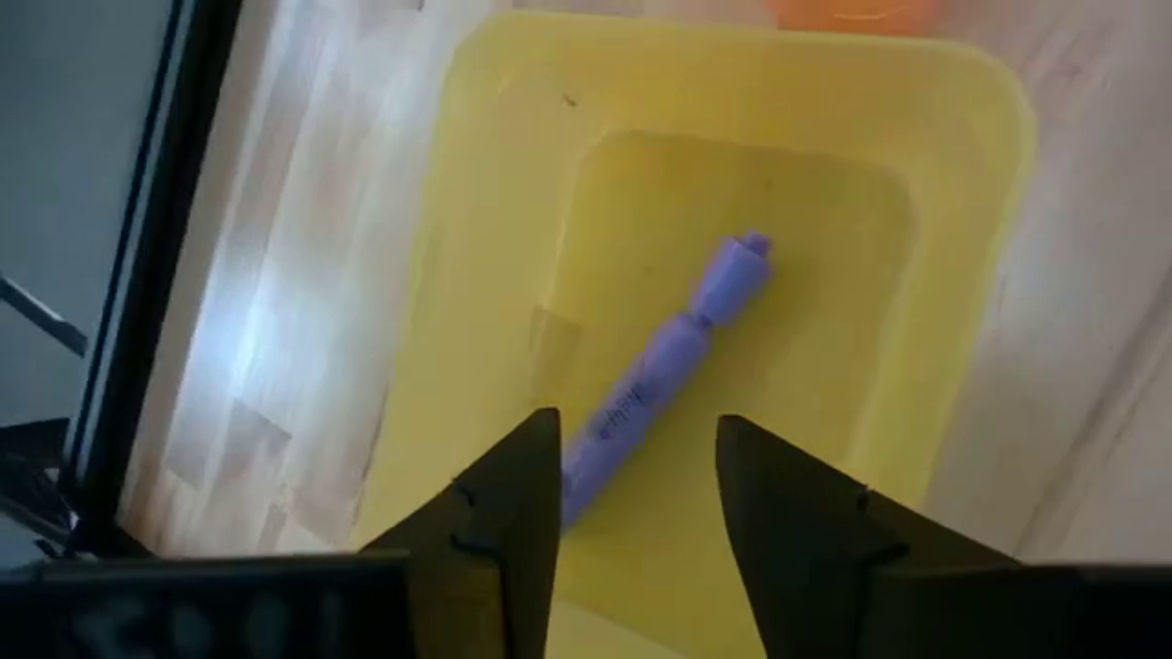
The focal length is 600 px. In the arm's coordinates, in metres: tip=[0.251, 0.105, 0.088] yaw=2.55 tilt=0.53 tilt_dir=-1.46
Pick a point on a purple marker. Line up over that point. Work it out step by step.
Purple marker: at (669, 357)
Spot straight below the gripper: (717, 408)
Error right in the image: about -0.011 m
Error up in the image: about 0.015 m
Image right, in the arm's axes = (cos(yaw), sin(yaw)) = (cos(2.55), sin(2.55)) = (-0.830, 0.558)
Image up, in the arm's axes = (-sin(yaw), cos(yaw)) = (-0.558, -0.830)
Move = error right * image right + error up * image up = -0.011 * (-0.830, 0.558) + 0.015 * (-0.558, -0.830) = (0.001, -0.019) m
Target = tip + move = (0.251, 0.105) + (0.001, -0.019) = (0.252, 0.086) m
Length of the move = sqrt(0.001^2 + (-0.019)^2) = 0.019 m
Lined up before moving (within 0.02 m)? 0.019 < 0.02, so yes
